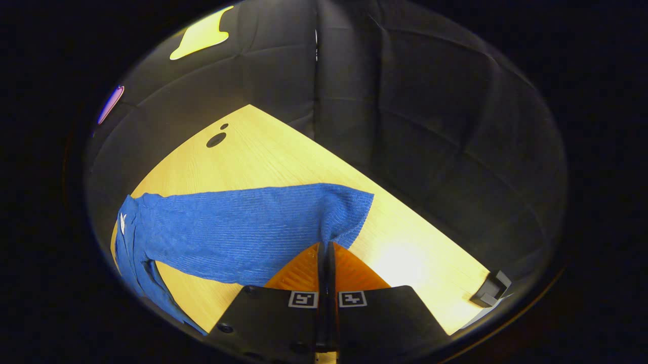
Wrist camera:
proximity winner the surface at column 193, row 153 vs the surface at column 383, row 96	The surface at column 193, row 153
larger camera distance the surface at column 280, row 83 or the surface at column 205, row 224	The surface at column 280, row 83
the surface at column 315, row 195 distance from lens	18.6 centimeters
